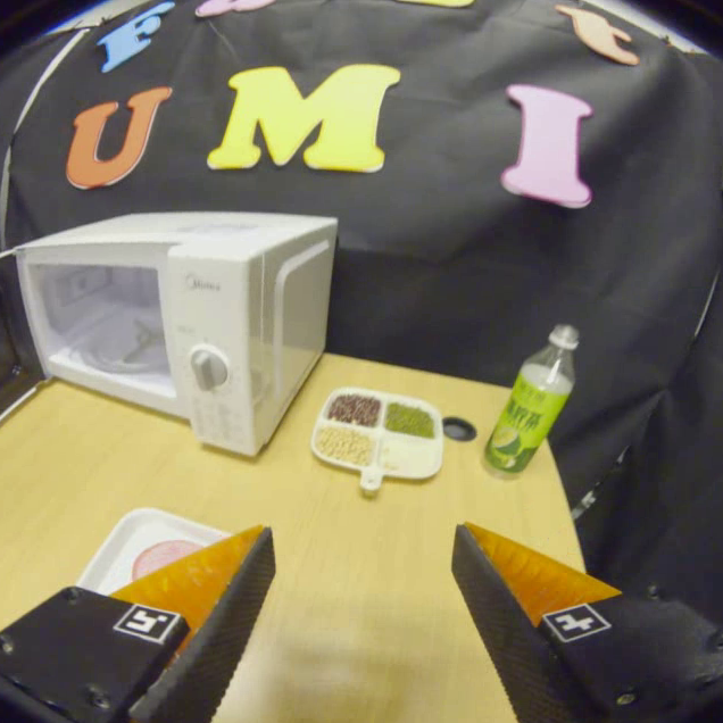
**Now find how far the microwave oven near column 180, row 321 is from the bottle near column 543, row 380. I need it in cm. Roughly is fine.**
35 cm

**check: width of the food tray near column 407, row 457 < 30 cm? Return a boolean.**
True

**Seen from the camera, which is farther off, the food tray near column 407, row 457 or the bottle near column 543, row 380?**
The food tray

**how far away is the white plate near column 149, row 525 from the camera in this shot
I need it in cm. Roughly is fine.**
29 cm

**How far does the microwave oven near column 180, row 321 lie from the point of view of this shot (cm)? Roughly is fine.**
29 cm

